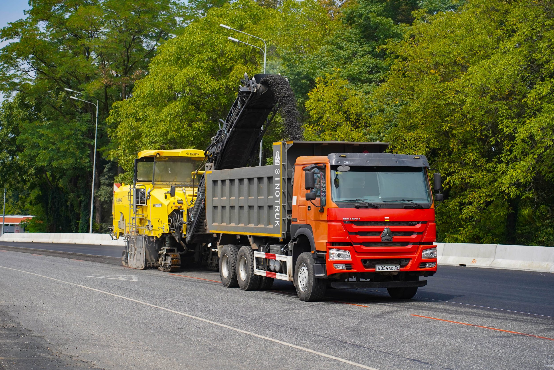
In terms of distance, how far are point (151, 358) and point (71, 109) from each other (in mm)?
54381

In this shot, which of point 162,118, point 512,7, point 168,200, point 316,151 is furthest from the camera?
point 162,118

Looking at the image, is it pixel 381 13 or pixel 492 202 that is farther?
pixel 381 13

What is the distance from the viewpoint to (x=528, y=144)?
24.3 meters

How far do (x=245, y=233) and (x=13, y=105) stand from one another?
170ft

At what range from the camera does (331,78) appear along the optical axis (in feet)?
115

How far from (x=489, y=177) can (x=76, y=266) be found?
16.9 m

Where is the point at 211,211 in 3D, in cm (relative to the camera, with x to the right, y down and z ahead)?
(-172, 69, 1718)

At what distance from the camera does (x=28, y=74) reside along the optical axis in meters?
55.9

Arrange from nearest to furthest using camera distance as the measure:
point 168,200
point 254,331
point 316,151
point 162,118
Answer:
point 254,331 → point 316,151 → point 168,200 → point 162,118

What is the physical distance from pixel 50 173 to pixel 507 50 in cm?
5280

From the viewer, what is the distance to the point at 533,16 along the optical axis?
80.2 ft

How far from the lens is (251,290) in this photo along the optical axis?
1529 cm

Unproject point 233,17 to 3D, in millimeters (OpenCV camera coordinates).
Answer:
(-2736, -10406, 40975)

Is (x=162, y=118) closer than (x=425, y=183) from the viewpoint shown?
No

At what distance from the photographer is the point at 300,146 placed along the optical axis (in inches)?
554

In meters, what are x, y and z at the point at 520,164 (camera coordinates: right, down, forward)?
(8.71, -0.74, 23.54)

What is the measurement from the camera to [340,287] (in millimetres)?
12358

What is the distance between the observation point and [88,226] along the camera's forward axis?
199 feet

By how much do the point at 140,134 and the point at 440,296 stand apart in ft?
111

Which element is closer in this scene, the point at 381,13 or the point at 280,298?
the point at 280,298

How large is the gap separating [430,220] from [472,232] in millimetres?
18085

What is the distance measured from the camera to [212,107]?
39.8 m
